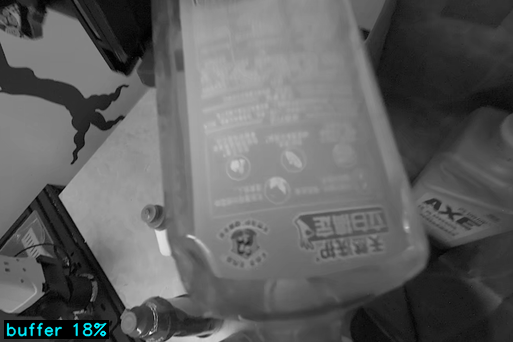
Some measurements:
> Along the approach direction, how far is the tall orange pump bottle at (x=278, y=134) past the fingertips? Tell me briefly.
2.0 cm ahead.
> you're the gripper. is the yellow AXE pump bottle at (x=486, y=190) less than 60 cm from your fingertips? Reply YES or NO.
YES
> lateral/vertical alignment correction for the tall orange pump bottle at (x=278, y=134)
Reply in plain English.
1.5 cm to the right and 6.1 cm up to line up with the tall orange pump bottle at (x=278, y=134).
